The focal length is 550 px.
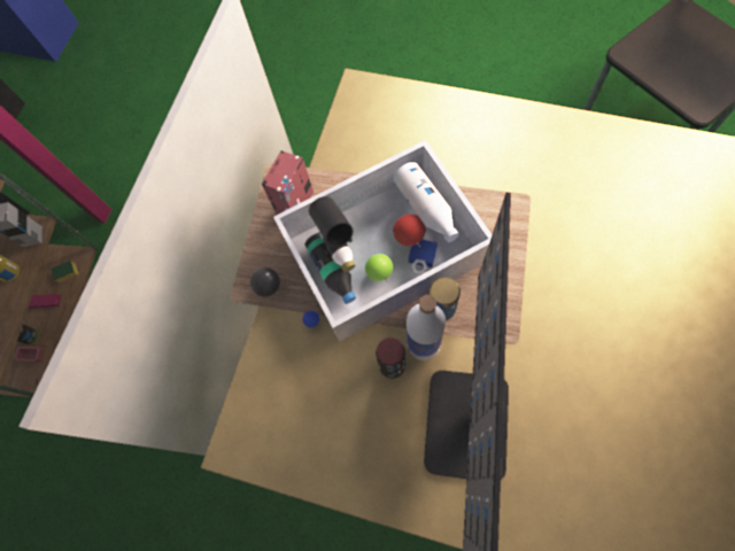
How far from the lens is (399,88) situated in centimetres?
151.3

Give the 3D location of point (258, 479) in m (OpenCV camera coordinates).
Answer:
(-0.231, 0.434, 1.176)

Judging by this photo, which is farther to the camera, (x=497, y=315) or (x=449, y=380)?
(x=449, y=380)

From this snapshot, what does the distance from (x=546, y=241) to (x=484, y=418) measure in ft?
1.985

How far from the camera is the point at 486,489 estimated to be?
76.4 cm

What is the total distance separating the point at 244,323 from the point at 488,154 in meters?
1.081

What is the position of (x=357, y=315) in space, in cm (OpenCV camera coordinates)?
(-2.1, 8.4, 116.8)

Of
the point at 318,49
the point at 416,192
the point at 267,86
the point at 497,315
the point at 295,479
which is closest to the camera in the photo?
the point at 497,315

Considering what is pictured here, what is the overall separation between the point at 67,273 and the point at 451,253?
67.66 inches

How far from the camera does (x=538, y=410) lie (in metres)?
1.186

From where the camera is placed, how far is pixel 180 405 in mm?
1659

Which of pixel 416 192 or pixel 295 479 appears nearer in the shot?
pixel 295 479

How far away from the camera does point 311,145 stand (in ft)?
8.113

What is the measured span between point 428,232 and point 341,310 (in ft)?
0.942

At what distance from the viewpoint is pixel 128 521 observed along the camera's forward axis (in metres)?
1.961

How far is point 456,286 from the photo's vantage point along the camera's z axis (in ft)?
3.831

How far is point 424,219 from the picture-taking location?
123.7 cm

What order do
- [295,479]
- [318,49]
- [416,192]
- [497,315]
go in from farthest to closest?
[318,49], [416,192], [295,479], [497,315]

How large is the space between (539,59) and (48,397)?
2393mm

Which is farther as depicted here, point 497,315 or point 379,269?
point 379,269

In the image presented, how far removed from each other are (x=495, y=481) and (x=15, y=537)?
6.622ft

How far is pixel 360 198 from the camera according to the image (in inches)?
53.72

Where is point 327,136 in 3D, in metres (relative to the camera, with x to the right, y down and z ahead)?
(-0.106, -0.373, 1.474)
